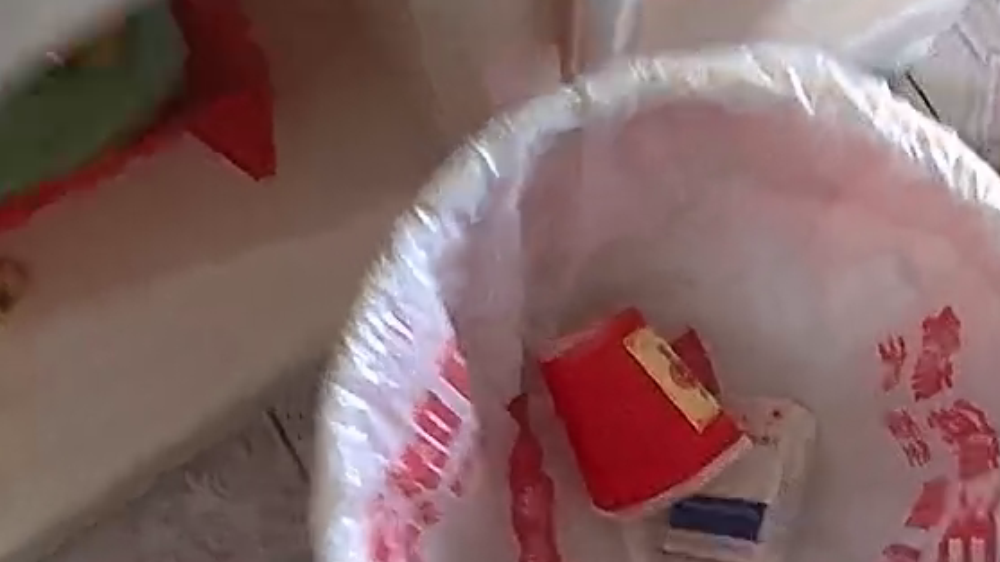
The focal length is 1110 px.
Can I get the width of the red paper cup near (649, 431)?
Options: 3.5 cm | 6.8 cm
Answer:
6.8 cm
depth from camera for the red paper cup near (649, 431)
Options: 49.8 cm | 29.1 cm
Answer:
49.8 cm
